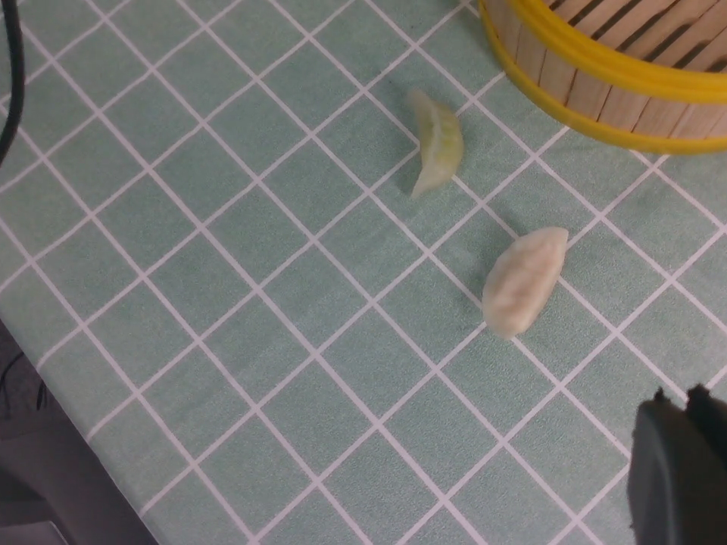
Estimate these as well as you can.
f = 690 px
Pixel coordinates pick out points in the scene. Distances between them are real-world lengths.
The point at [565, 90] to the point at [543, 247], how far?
Straight line: 0.084 m.
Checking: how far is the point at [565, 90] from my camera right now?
0.346 m or so.
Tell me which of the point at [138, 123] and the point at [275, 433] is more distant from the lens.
I'd go with the point at [138, 123].
